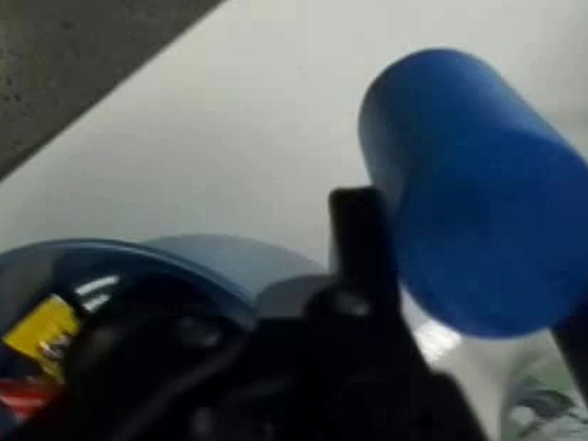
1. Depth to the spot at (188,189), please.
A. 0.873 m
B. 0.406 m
B.
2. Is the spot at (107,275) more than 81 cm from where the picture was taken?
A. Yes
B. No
B.
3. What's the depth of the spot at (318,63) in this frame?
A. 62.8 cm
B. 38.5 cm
B.
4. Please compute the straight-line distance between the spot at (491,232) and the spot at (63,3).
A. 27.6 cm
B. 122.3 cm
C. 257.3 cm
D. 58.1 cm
B.
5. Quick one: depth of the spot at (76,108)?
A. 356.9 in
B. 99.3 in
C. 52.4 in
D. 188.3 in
C.
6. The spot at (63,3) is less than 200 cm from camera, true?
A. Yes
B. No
A.
